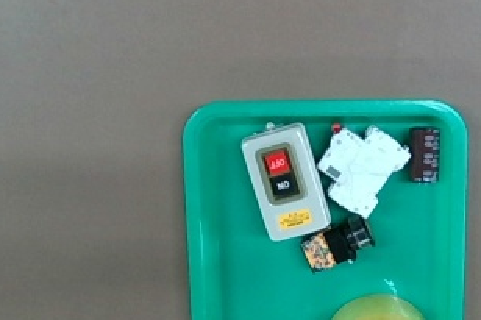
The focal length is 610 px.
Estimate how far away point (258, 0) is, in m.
0.568
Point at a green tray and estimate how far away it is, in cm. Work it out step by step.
Position in the image: (261, 309)
Edges: (189, 266), (464, 266)
Size in pixels = 464 - 189 = 275 px
Real size: about 26.7 cm
Distance = focal length * real size / size in pixels = 610 * 26.7 / 275 = 59.2 cm
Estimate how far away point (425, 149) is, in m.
0.565
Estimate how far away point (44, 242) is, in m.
0.609
